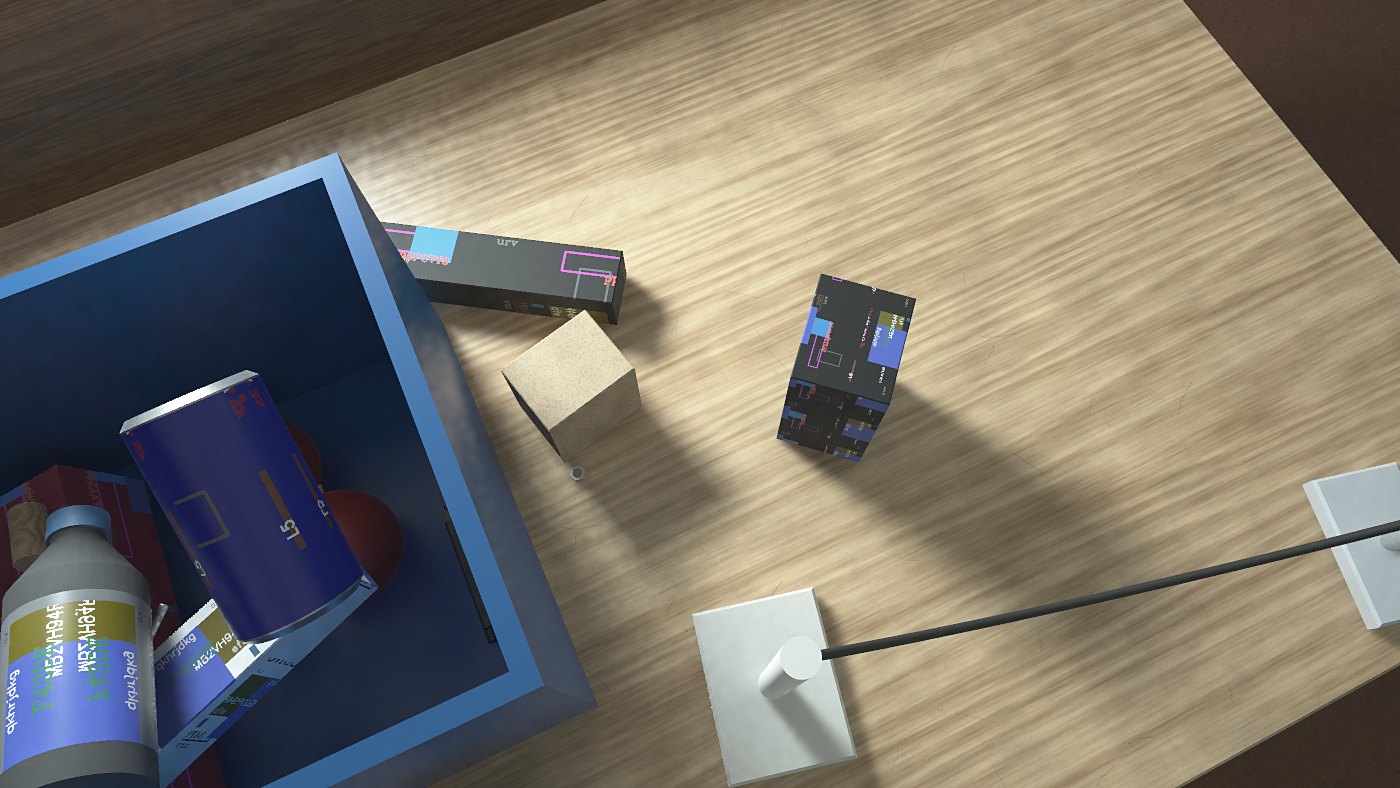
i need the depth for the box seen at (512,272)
Roughly 27.0 inches
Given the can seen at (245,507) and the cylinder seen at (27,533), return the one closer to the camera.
The can
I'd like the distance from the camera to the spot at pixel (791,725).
Roughly 23.6 inches
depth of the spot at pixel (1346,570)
Roughly 25.2 inches
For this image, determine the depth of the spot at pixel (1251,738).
Roughly 24.0 inches
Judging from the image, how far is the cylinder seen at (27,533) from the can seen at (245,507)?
Roughly 8.4 inches
